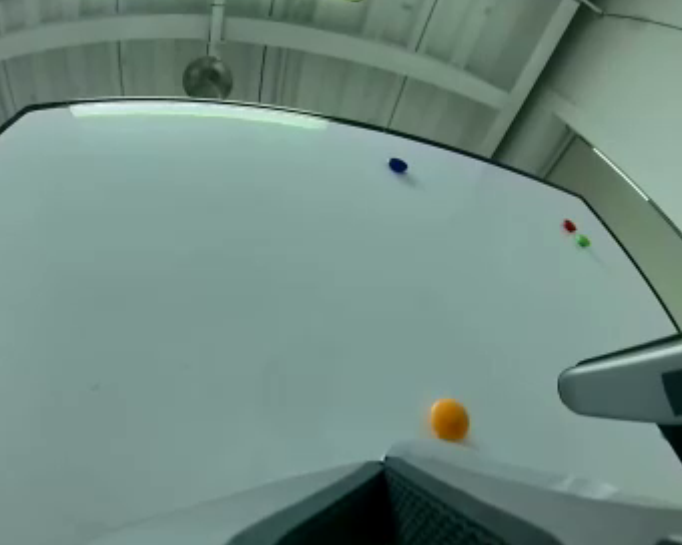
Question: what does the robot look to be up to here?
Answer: It seems to be reaching toward the round orange object on the white board, maybe to grab it.

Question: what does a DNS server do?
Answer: turns domain names into IP addresses

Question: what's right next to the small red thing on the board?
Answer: a small green one

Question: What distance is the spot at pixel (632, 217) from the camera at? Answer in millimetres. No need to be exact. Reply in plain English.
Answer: Along the camera's viewing axis, the spot at pixel (632, 217) is 989 mm out.

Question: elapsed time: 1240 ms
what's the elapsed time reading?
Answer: The elapsed time is 1240 ms.

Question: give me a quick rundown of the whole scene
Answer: A large white board with a dark edge fills most of the view, with a few small colored items on it: orange, blue, red and green. Gripper parts show at the bottom and right edges. Behind the board there's a ceiling with beams and panels.

